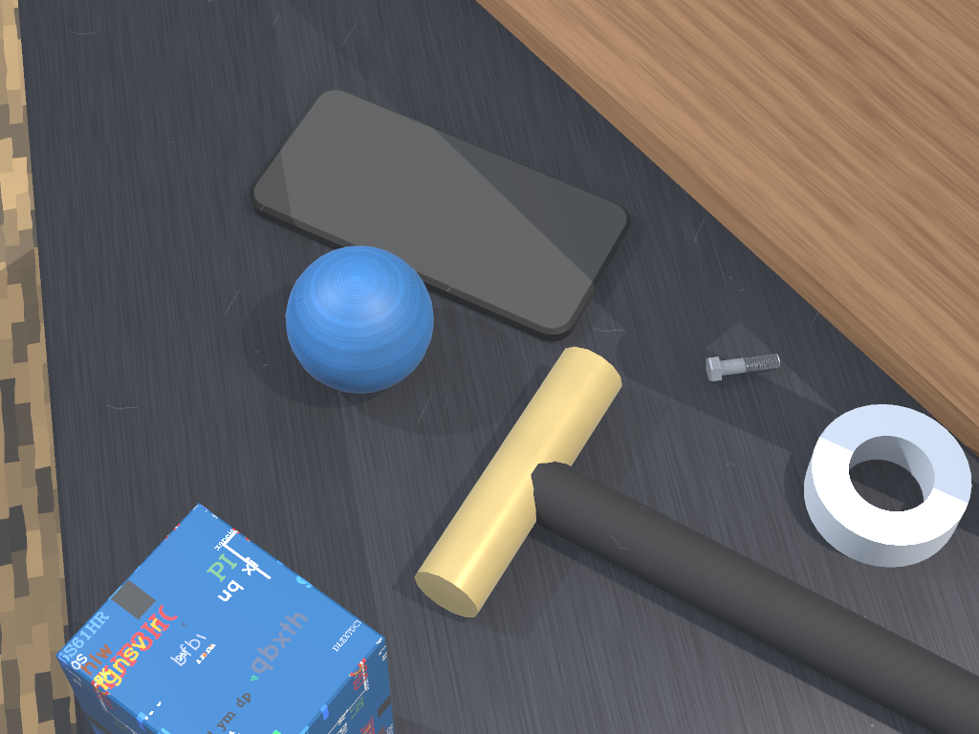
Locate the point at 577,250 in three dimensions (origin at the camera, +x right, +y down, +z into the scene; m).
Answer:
(0.036, -0.047, 0.740)

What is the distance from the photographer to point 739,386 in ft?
2.354

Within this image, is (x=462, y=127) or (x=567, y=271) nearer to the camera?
(x=567, y=271)

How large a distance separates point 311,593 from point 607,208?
27.4 centimetres

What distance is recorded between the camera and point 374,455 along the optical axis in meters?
0.700

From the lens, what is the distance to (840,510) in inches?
26.32

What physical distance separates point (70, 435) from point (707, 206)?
0.276 metres

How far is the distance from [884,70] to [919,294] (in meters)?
0.116

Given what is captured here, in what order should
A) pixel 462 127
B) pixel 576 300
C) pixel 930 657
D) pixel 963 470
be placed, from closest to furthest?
pixel 930 657
pixel 963 470
pixel 576 300
pixel 462 127

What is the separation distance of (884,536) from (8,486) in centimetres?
99.0

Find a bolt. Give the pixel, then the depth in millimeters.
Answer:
(739, 365), 714 millimeters

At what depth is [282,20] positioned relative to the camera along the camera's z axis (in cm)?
81.3

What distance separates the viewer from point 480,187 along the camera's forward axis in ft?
2.480

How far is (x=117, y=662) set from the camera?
1.712 feet

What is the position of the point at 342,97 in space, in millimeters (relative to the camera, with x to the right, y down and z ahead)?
(-63, -116, 780)

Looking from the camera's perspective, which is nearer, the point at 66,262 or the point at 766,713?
the point at 766,713

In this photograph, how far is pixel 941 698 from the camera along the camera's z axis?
24.65 inches

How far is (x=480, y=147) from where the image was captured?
0.767 m
